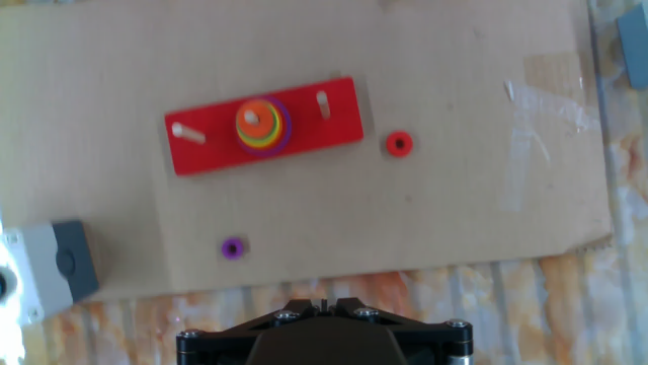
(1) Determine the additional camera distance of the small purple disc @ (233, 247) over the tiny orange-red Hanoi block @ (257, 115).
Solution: 59 millimetres.
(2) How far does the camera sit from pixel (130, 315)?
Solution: 450 millimetres.
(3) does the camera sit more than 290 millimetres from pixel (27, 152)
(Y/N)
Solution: Y.
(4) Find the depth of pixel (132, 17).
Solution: 444 millimetres.
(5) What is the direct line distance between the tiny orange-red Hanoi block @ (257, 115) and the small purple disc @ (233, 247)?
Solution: 135 millimetres.
